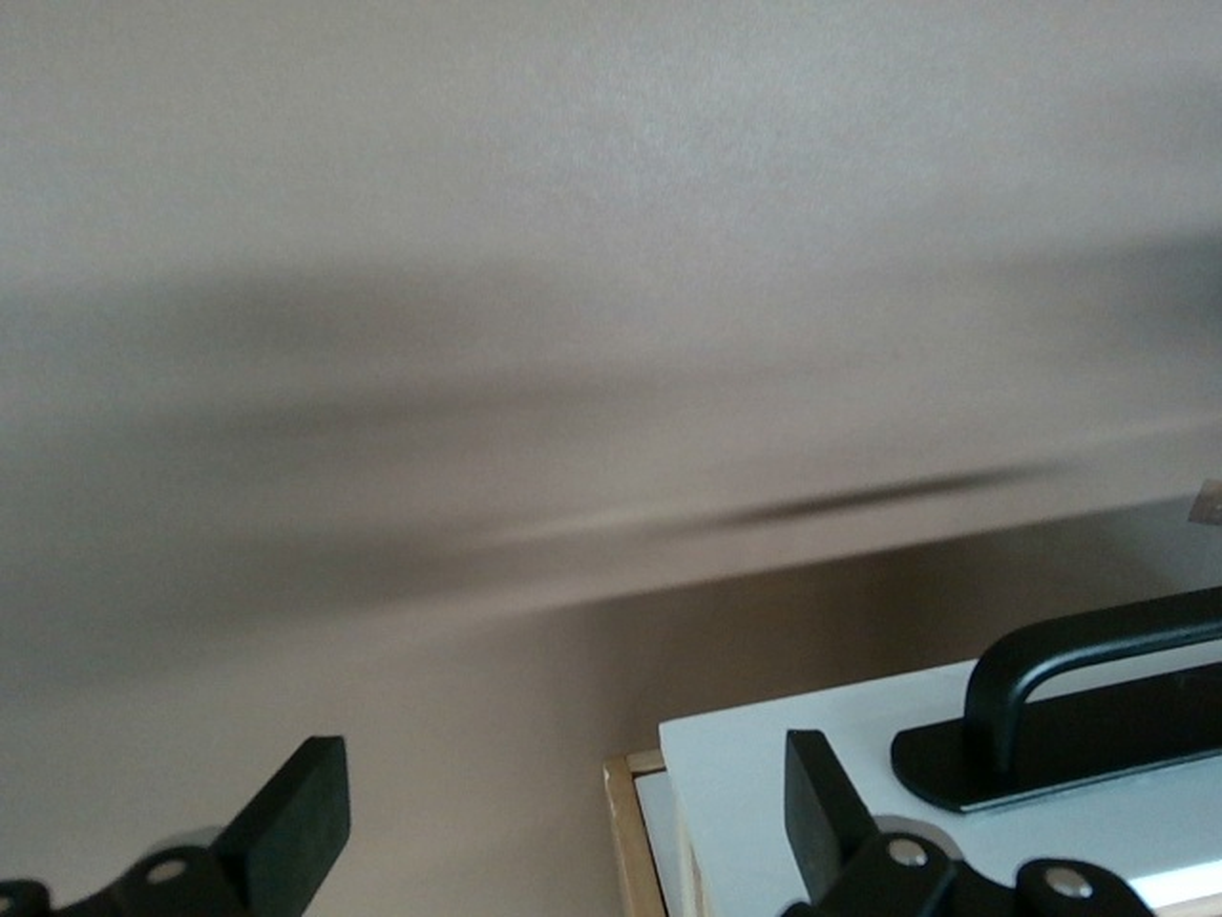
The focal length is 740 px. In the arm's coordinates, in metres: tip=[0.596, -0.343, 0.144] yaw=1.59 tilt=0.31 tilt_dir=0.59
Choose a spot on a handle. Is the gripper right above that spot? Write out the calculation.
Handle: at (1033, 654)
Spot straight below the gripper: (529, 496)
Offset right in the picture ≈ 0.120 m
Offset up in the picture ≈ 0.004 m
Picture right, in the arm's axes = (cos(yaw), sin(yaw)) = (cos(1.59), sin(1.59)) = (-0.019, 1.000)
Picture up, in the arm's axes = (-sin(yaw), cos(yaw)) = (-1.000, -0.019)
Move = offset right × picture right + offset up × picture up = 0.120 × (-0.019, 1.000) + 0.004 × (-1.000, -0.019) = (-0.006, 0.120) m
New position = tip + move = (0.596, -0.343) + (-0.006, 0.120) = (0.590, -0.223) m
Length of the move = √((-0.006)² + 0.120²) = 0.120 m
Lined up (within 0.02 m)? 0.120 ≥ 0.02, so no
